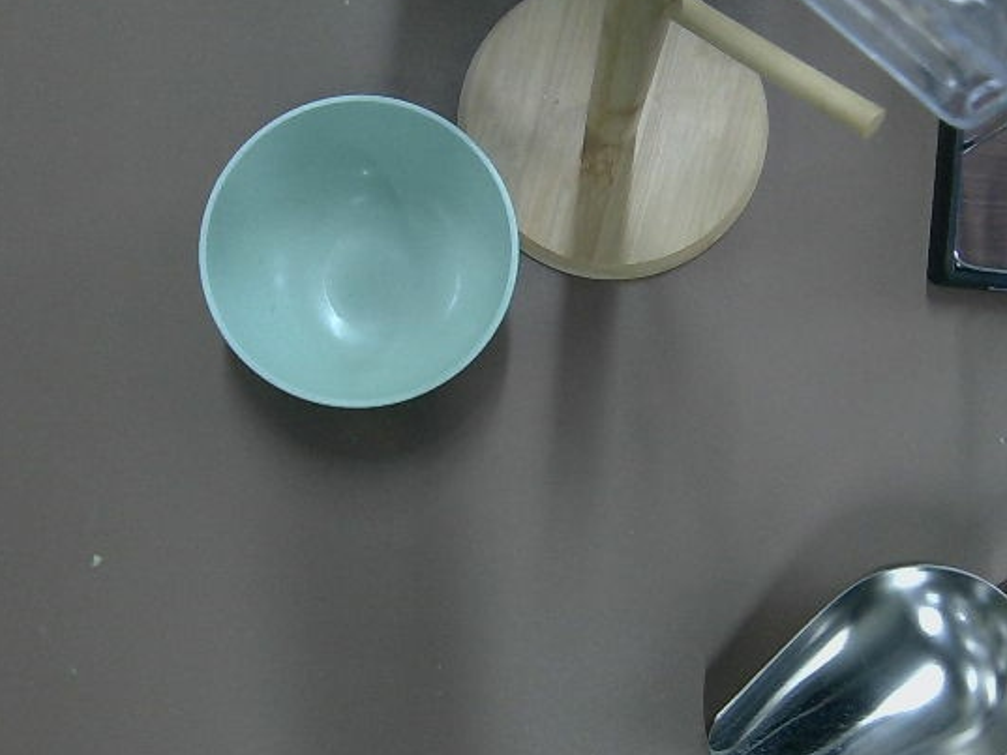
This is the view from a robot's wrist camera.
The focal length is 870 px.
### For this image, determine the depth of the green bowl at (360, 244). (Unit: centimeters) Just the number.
41.1

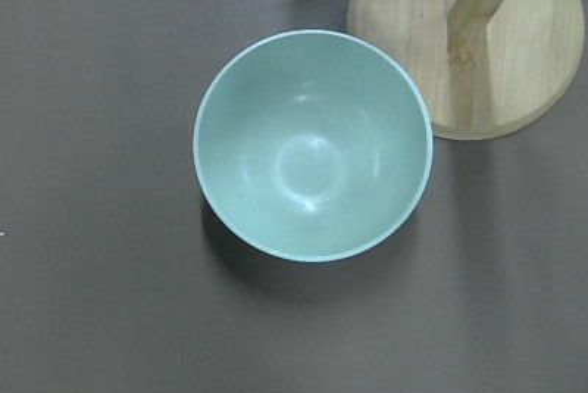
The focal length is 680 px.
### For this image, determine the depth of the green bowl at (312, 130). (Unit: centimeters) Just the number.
42.9

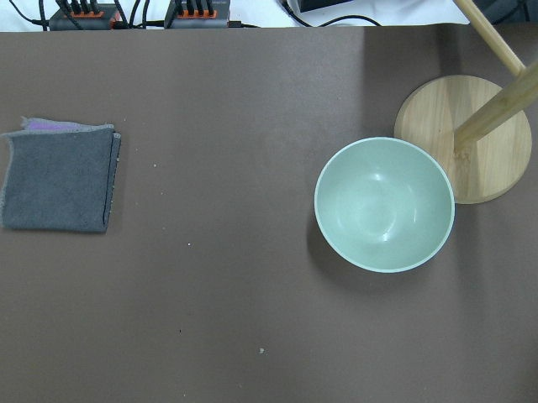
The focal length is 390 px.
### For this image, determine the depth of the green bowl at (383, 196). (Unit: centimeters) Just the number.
42.2

